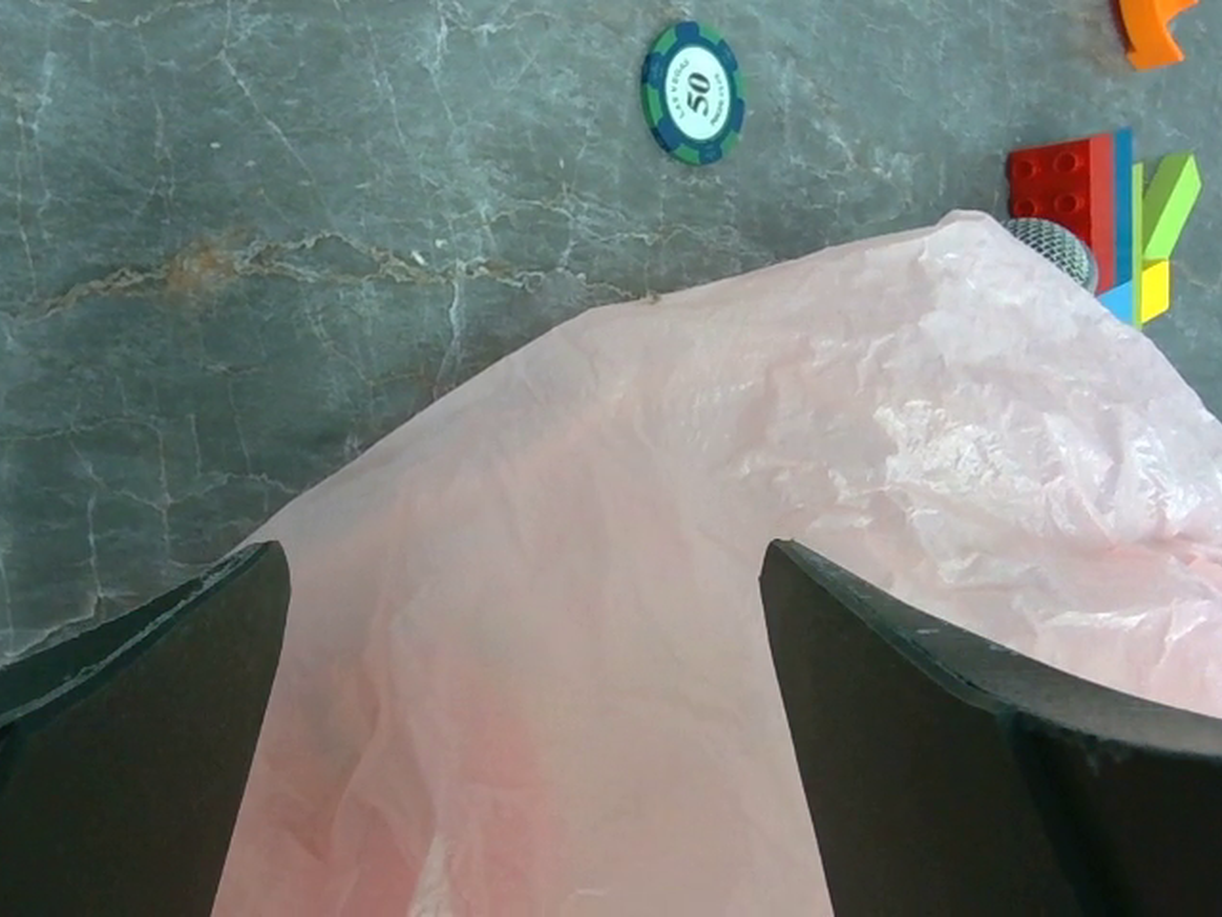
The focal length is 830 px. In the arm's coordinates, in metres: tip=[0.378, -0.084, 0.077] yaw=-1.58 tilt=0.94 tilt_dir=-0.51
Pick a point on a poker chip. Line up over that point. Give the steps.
Poker chip: pixel (692, 86)
Going straight down, the gripper lands at: (437, 536)
Offset right in the picture ≈ 0.098 m
Offset up in the picture ≈ 0.120 m
Picture right, in the arm's axes = (cos(yaw), sin(yaw)) = (cos(-1.58), sin(-1.58)) = (-0.009, -1.000)
Picture up, in the arm's axes = (-sin(yaw), cos(yaw)) = (1.000, -0.009)
Move = offset right × picture right + offset up × picture up = 0.098 × (-0.009, -1.000) + 0.120 × (1.000, -0.009) = (0.119, -0.099) m
Target = tip + move = (0.378, -0.084) + (0.119, -0.099) = (0.497, -0.183) m
Distance to move = √(0.119² + (-0.099)²) = 0.155 m
Already lined up (within 0.02 m)? 0.155 ≥ 0.02, so no
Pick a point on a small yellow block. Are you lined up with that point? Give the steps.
Small yellow block: pixel (1159, 272)
Going straight down, the gripper lands at: (437, 536)
Offset right in the picture ≈ 0.389 m
Offset up in the picture ≈ 0.087 m
Picture right, in the arm's axes = (cos(yaw), sin(yaw)) = (cos(-1.58), sin(-1.58)) = (-0.009, -1.000)
Picture up, in the arm's axes = (-sin(yaw), cos(yaw)) = (1.000, -0.009)
Move = offset right × picture right + offset up × picture up = 0.389 × (-0.009, -1.000) + 0.087 × (1.000, -0.009) = (0.083, -0.390) m
Target = tip + move = (0.378, -0.084) + (0.083, -0.390) = (0.461, -0.474) m
Distance to move = √(0.083² + (-0.390)²) = 0.399 m
Lined up (within 0.02 m)? 0.399 ≥ 0.02, so no
